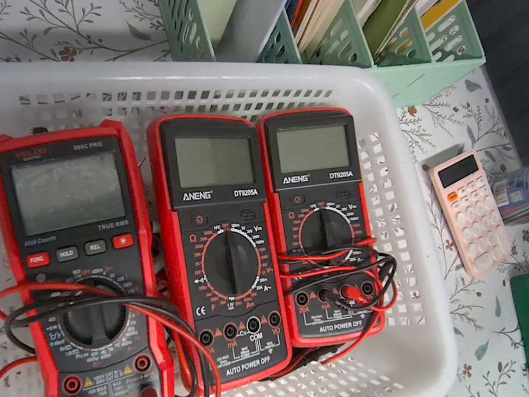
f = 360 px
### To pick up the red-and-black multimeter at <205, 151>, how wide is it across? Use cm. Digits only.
8.1

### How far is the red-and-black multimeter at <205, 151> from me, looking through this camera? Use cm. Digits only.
25.9

